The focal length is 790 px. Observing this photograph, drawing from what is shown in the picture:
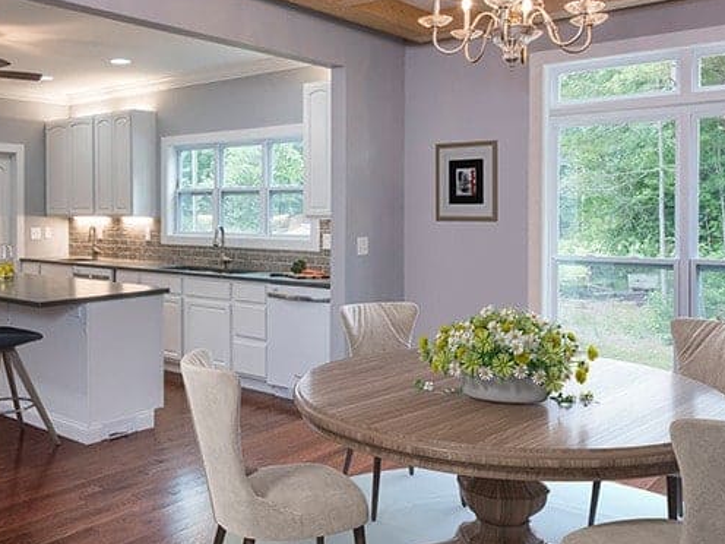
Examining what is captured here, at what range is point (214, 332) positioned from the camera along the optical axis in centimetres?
610

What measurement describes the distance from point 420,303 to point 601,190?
1.39m

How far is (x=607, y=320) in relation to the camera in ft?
15.7

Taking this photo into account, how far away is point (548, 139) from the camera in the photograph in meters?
4.88

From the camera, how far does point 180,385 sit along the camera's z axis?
6172mm

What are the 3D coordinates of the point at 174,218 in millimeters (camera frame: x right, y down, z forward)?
(-1760, -500, 7284)

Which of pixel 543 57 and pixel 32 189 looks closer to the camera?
pixel 543 57

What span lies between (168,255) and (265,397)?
217 centimetres

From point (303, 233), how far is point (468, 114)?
1813 mm

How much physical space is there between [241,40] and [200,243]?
3.14 m

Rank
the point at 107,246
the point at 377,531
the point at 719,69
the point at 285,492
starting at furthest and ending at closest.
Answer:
the point at 107,246
the point at 719,69
the point at 377,531
the point at 285,492

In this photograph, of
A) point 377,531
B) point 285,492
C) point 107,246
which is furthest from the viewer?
point 107,246

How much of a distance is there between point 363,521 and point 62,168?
6.44m

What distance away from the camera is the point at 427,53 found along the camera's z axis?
5.31 metres

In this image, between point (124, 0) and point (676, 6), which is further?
point (676, 6)

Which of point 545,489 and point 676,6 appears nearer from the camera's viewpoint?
point 545,489

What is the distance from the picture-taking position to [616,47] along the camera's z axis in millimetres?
4590

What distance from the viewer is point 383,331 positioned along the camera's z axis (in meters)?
3.94

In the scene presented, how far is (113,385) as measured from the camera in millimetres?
4670

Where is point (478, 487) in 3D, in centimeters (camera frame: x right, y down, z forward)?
(41, 76, 282)

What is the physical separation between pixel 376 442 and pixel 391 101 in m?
3.46

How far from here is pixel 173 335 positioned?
641cm

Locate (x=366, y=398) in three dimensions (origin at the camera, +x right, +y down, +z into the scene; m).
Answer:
(0.01, 0.42, 2.61)
